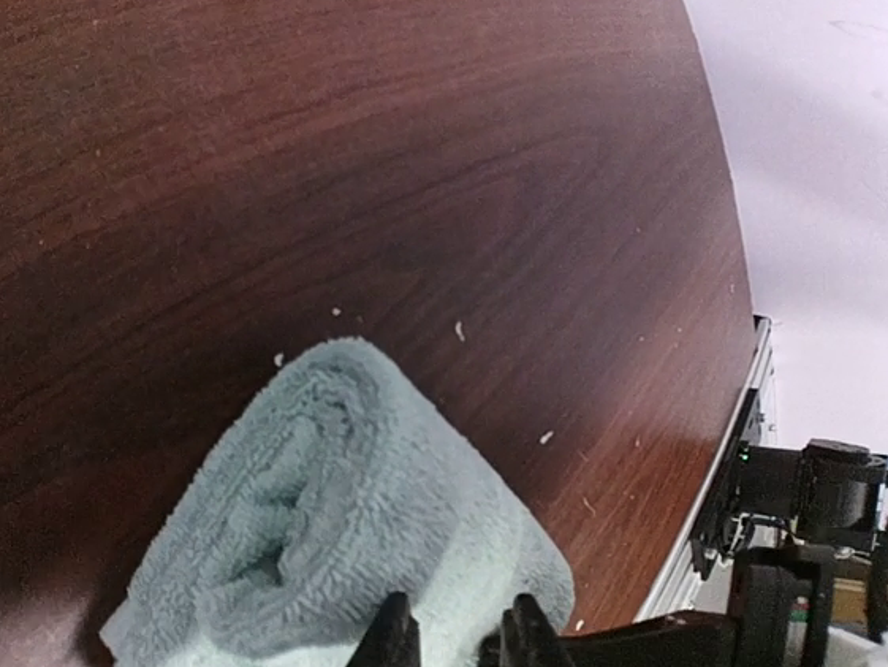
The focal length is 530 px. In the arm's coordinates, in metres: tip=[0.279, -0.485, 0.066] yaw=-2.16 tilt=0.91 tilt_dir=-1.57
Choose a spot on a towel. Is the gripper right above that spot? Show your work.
Towel: at (339, 498)
Going straight down, the gripper lands at: (300, 539)
Error right in the picture ≈ -0.014 m (as if seen from straight overhead; perspective puts the point's pixel right of the landing spot)
Error up in the picture ≈ 0.022 m
Picture right, in the arm's axes = (cos(yaw), sin(yaw)) = (cos(-2.16), sin(-2.16)) = (-0.556, -0.831)
Picture up, in the arm's axes = (-sin(yaw), cos(yaw)) = (0.831, -0.556)
Move = error right × picture right + error up × picture up = -0.014 × (-0.556, -0.831) + 0.022 × (0.831, -0.556) = (0.026, -0.001) m
Target = tip + move = (0.279, -0.485) + (0.026, -0.001) = (0.305, -0.486) m
Length of the move = √(0.026² + (-0.001)²) = 0.026 m
Lined up (within 0.02 m)? 0.026 ≥ 0.02, so no
